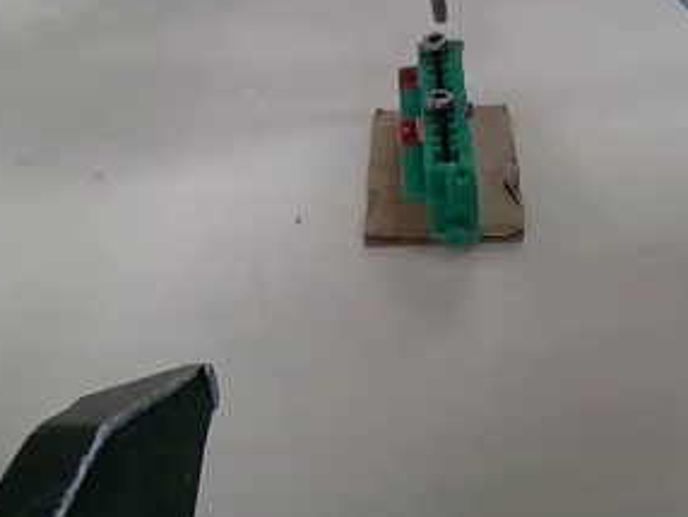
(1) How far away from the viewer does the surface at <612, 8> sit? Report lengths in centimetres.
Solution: 22.2 centimetres
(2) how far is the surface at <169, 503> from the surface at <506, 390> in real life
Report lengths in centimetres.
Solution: 5.8 centimetres
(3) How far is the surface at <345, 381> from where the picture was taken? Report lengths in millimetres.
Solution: 142 millimetres
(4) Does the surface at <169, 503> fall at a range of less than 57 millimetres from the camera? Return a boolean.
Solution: false
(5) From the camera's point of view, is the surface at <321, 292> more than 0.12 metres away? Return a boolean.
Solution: true
